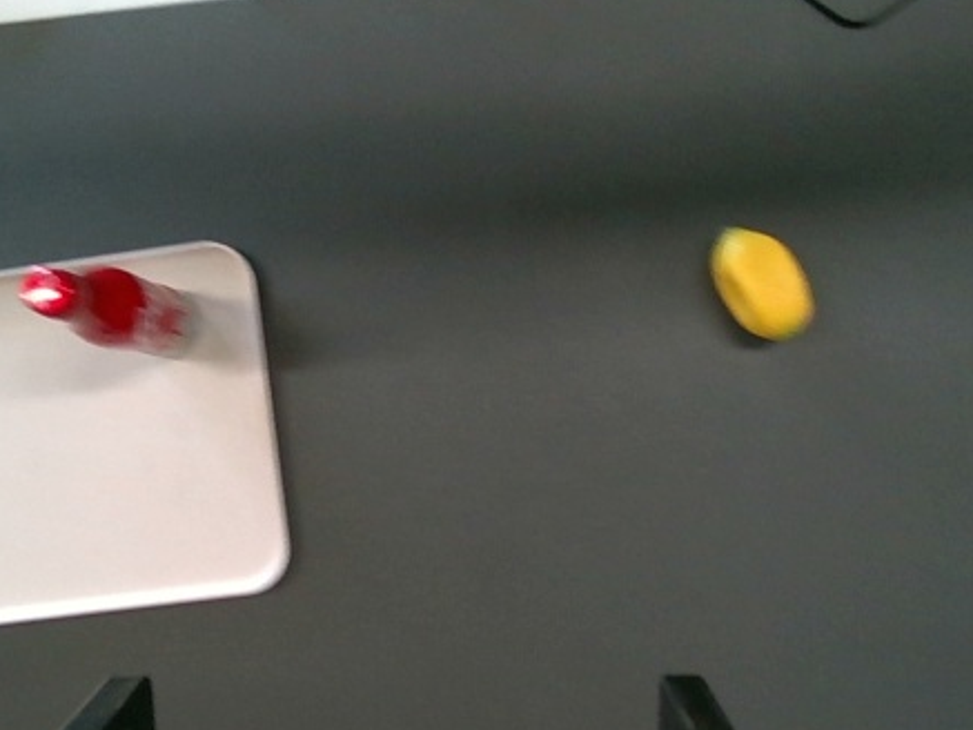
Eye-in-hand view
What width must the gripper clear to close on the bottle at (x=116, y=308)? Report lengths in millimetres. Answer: 51 millimetres.
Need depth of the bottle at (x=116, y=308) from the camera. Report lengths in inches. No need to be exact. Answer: 22 inches.
